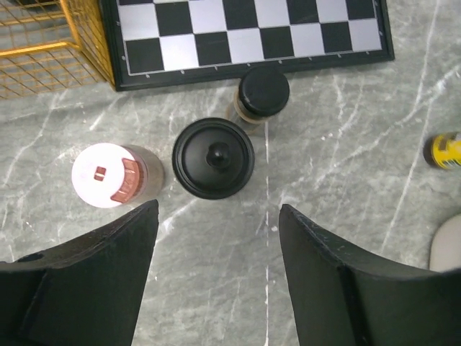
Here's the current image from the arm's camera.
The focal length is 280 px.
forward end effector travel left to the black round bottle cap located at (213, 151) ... 4.0 cm.
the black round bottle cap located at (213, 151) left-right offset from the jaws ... Left by 0.4 cm.
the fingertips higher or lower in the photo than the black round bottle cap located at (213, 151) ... Lower.
